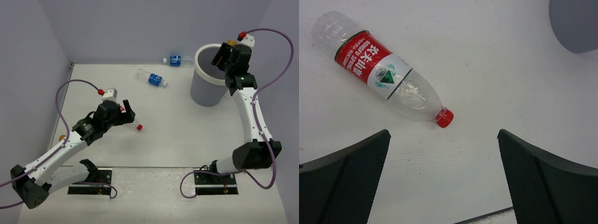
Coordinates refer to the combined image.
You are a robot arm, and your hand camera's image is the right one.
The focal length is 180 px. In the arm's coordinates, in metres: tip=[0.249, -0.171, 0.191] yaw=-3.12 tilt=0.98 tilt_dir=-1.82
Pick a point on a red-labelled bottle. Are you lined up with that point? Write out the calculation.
Red-labelled bottle: pixel (378, 70)
Spot straight below the gripper: (406, 136)
Offset right in the image ≈ -0.051 m
Offset up in the image ≈ 0.092 m
Image right, in the arm's axes = (cos(yaw), sin(yaw)) = (cos(-3.12), sin(-3.12)) = (-1.000, -0.022)
Image up, in the arm's axes = (-sin(yaw), cos(yaw)) = (0.022, -1.000)
Move = offset right × image right + offset up × image up = -0.051 × (-1.000, -0.022) + 0.092 × (0.022, -1.000) = (0.053, -0.091) m
New position = tip + move = (0.249, -0.171) + (0.053, -0.091) = (0.302, -0.262) m
Length of the move = √(0.053² + (-0.091)²) = 0.105 m
Lined up (within 0.02 m)? 0.105 ≥ 0.02, so no
